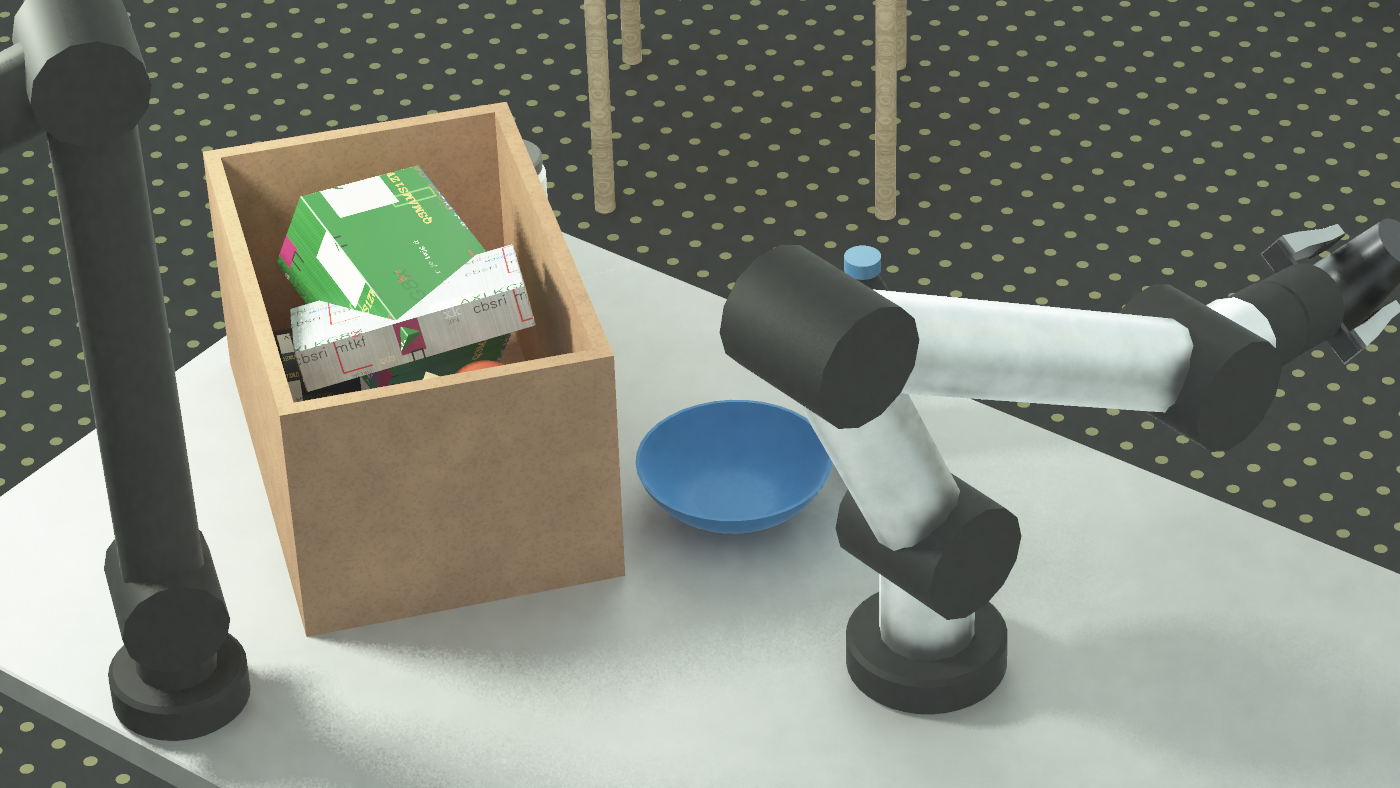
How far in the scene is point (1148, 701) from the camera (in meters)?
2.788

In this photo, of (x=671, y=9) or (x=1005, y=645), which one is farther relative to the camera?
(x=671, y=9)

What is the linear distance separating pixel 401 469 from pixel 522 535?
12.6cm

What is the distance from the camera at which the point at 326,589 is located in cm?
285.2

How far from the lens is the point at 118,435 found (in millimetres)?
2629

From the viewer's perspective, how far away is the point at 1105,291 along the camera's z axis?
4.747 metres

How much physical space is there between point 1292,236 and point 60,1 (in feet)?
3.442

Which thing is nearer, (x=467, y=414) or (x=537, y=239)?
(x=467, y=414)

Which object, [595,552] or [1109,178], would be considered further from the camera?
[1109,178]

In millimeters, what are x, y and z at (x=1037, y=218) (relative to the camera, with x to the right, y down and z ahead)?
(453, -236, 4886)

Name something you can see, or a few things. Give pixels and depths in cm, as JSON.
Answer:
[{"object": "bowl", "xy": [733, 465], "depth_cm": 302.8}, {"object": "cup", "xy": [1366, 270], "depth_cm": 297.5}]

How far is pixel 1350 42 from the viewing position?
5.221 metres

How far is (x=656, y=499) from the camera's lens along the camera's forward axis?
293.4 cm

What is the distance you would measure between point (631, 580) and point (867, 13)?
99.27 inches

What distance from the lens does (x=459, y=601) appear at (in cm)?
289.5

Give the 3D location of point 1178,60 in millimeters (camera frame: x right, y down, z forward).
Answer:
(684, -476, 5195)

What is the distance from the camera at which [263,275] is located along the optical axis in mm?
3110

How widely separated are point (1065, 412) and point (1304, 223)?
0.536m
